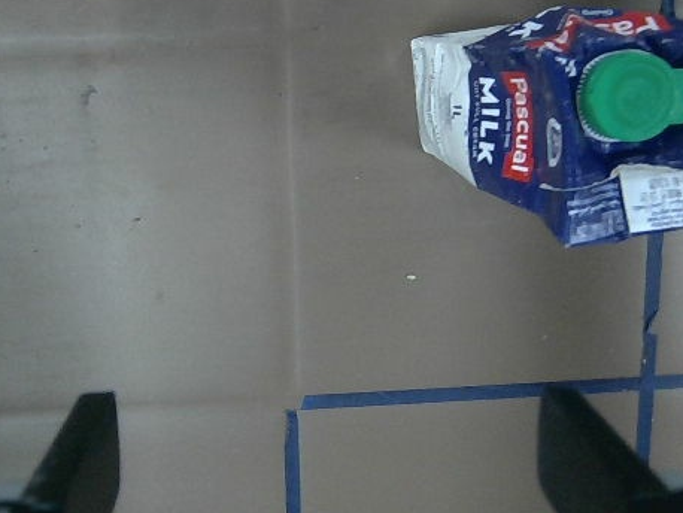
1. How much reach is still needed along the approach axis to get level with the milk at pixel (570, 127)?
0.092 m
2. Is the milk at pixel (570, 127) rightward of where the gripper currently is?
Yes
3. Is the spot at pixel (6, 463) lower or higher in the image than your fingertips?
Lower
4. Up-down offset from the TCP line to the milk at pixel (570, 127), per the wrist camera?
0.058 m up
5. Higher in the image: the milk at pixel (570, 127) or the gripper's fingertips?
The milk at pixel (570, 127)
